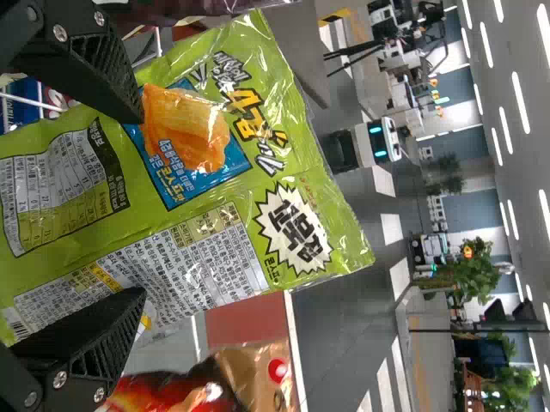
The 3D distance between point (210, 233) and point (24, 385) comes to 0.088 m.
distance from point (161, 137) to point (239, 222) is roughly 0.053 m
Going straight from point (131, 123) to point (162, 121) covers 0.014 m.
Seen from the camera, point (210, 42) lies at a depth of 0.177 m.
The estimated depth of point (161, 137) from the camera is 0.155 m.
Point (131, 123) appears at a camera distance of 0.148 m.
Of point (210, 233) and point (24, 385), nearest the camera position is point (24, 385).
